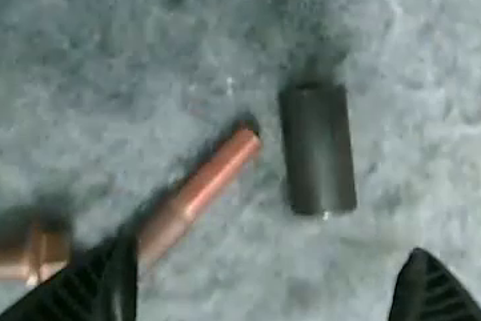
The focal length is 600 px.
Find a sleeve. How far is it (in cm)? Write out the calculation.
Location: (317, 148)
Edge pixels: (310, 82), (323, 216)
Apparent span = sqrt((323 - 310)**2 + (216 - 82)**2) = 135 px
Actual span ~ 3.6 cm
Depth = focal length * actual span / apparent span = 600 * 3.6 / 135 = 16.0 cm
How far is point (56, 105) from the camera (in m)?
0.16
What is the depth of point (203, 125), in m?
0.17
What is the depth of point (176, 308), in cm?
16.8
